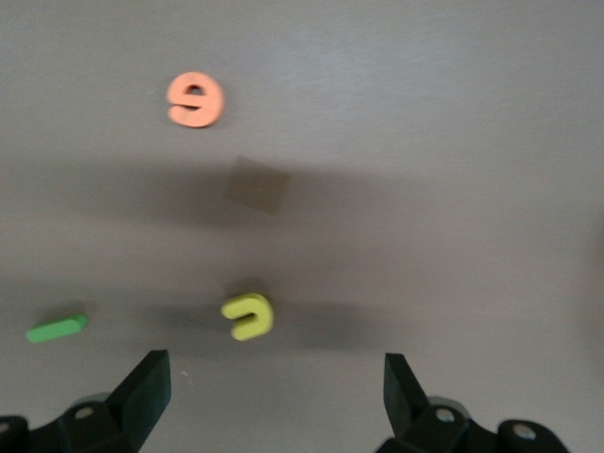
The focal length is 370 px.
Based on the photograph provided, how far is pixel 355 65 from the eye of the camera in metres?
0.181

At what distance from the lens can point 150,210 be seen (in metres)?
0.198

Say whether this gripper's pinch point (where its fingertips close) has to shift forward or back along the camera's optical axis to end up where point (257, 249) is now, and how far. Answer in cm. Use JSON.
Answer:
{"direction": "forward", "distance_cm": 4.0}

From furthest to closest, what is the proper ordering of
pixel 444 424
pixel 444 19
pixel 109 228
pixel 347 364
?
pixel 347 364 → pixel 109 228 → pixel 444 19 → pixel 444 424

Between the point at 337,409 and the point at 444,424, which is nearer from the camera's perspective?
the point at 444,424

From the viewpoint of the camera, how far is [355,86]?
18.3cm

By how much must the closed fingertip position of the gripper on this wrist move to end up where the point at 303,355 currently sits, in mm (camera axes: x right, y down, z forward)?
(10, 17, 56)

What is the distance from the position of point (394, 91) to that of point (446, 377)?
0.564 feet

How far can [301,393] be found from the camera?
22.6cm

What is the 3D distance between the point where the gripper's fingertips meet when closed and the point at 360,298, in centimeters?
6.7

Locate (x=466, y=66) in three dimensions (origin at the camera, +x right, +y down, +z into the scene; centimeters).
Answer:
(8.1, -8.1, 18.1)

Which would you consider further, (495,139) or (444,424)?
(495,139)

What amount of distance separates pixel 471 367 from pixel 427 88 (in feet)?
0.544

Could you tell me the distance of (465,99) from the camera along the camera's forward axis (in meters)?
0.185

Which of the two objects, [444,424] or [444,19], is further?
[444,19]

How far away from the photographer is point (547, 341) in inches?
8.57

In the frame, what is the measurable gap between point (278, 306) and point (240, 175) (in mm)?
78

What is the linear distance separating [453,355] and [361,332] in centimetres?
5.8

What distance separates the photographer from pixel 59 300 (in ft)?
0.691

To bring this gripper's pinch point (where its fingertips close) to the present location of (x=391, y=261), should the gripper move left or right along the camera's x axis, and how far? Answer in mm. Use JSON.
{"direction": "right", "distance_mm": 60}

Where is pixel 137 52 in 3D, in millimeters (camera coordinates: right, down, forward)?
(-82, -87, 179)

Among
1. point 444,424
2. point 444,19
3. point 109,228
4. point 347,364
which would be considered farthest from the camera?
point 347,364

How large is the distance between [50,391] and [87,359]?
1.38 inches

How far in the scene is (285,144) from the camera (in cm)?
19.0

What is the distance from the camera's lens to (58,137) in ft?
0.616

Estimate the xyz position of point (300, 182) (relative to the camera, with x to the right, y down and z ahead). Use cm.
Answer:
(-0.2, -2.4, 19.4)

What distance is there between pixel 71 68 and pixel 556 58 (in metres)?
0.242
